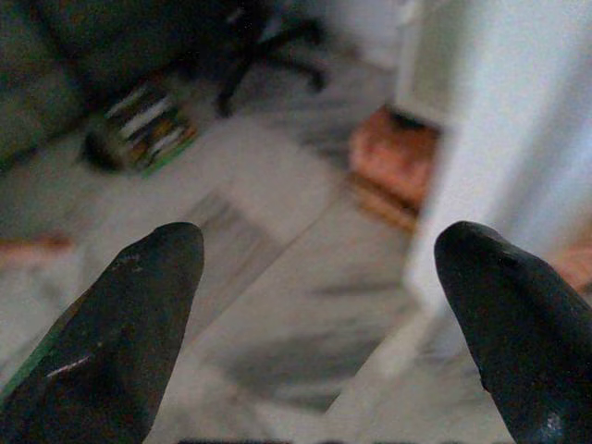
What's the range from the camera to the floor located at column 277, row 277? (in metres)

0.866 m

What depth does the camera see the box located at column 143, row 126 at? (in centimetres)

99.8 cm

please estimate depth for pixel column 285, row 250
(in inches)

35.4 in

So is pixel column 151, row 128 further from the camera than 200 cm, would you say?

nope

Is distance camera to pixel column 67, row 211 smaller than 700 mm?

nope

